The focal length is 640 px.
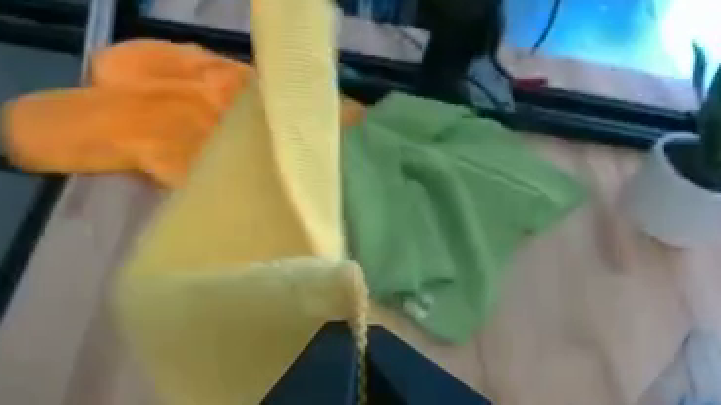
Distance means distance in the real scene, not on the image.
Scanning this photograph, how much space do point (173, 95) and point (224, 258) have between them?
49.5cm

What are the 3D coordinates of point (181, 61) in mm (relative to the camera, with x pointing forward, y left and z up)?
(643, 181, 141)

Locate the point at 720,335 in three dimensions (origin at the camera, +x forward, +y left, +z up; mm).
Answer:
(601, -329, -123)

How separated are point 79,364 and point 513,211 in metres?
0.421

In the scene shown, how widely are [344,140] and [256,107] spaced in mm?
476

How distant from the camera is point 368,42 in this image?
817 millimetres

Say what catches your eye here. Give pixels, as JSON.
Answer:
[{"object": "yellow towel", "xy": [336, 291]}]

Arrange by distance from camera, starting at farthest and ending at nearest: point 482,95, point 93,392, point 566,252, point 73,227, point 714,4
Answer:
1. point 714,4
2. point 482,95
3. point 566,252
4. point 73,227
5. point 93,392

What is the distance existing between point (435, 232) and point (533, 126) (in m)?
0.248

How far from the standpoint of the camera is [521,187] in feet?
2.157

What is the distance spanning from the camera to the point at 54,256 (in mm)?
501

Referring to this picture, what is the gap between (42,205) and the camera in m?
0.538

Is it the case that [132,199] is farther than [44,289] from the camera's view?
Yes

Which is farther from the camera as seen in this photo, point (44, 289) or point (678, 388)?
point (678, 388)

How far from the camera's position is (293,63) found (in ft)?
0.559

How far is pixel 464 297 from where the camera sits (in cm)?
55.9

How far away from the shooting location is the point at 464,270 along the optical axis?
22.72 inches

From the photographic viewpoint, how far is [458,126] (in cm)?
70.1
